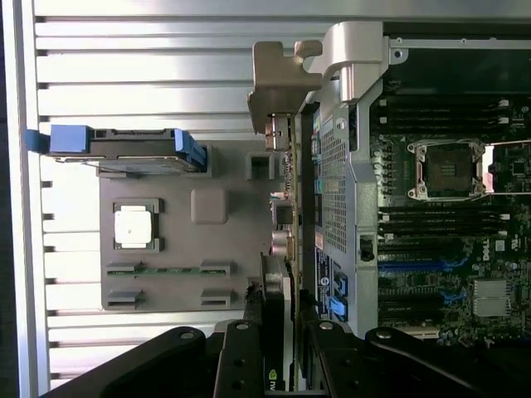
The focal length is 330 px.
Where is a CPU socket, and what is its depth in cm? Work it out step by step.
Position in the image: (446, 163)
Endpoints: (416, 170), (481, 170)
Size in the image = 481 - 416 = 65 px
Real size: about 8.1 cm
Depth = focal length * real size / size in the image = 330 * 8.1 / 65 = 41.1 cm
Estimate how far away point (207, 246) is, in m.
0.405
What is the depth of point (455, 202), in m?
0.398
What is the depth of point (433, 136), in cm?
39.5
